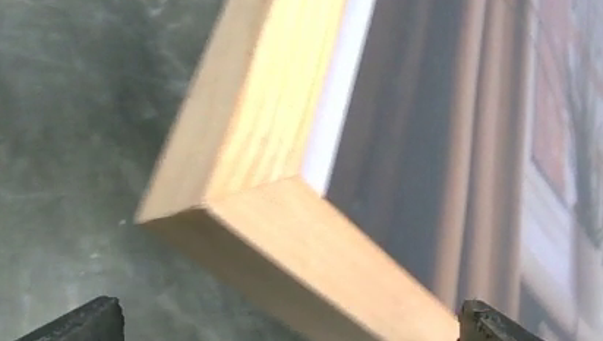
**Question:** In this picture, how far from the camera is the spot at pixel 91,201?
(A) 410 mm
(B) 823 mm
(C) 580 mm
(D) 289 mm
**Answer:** (D)

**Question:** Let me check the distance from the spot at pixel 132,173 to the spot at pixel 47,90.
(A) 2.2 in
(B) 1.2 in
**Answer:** (A)

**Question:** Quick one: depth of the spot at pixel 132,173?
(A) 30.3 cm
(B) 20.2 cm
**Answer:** (A)

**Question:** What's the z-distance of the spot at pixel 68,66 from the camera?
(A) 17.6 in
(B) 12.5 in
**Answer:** (B)

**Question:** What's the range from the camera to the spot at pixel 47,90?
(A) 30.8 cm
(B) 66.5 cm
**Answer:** (A)

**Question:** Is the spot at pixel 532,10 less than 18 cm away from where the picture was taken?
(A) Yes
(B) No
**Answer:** (B)

